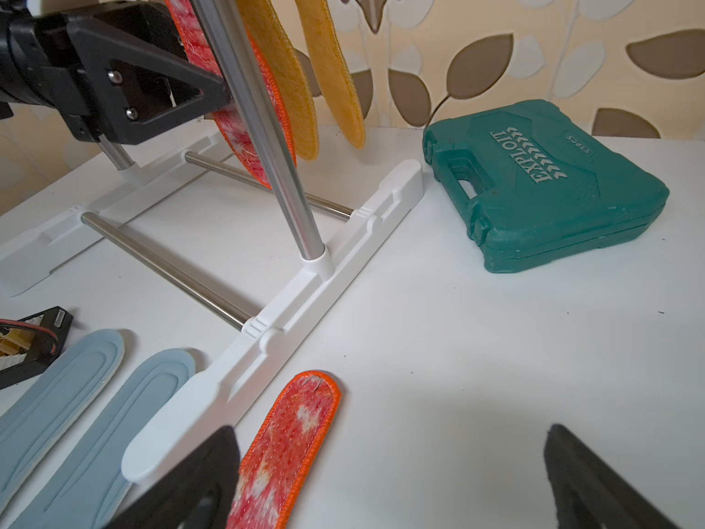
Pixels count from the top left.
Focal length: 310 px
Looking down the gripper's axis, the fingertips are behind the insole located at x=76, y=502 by 71 millimetres.
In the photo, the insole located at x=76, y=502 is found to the left of the gripper.
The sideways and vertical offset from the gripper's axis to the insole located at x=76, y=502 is 238 millimetres left and 163 millimetres down.
